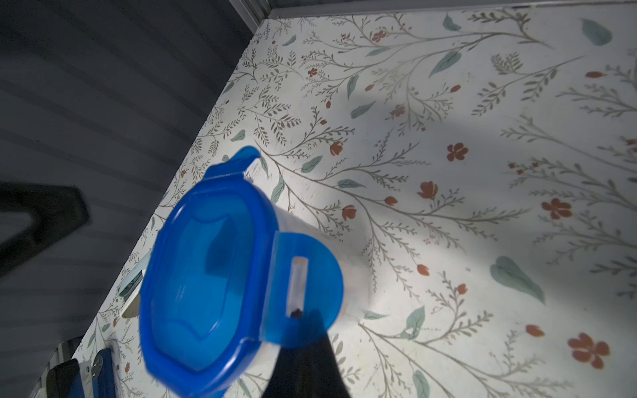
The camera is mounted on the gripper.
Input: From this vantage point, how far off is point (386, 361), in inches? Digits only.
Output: 7.0
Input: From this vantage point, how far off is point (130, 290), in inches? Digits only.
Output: 12.7
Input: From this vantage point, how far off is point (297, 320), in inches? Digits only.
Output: 2.8
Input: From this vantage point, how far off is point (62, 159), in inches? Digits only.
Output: 13.5
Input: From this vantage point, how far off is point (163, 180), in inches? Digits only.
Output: 18.2
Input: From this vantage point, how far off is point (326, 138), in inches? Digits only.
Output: 10.6
